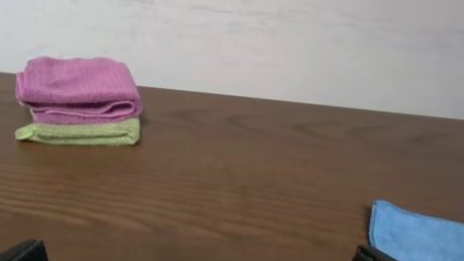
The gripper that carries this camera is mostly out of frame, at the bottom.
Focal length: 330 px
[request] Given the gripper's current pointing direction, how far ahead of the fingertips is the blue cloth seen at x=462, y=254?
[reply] 180 mm
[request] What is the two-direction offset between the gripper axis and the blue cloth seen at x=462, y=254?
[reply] right by 274 mm, then down by 177 mm
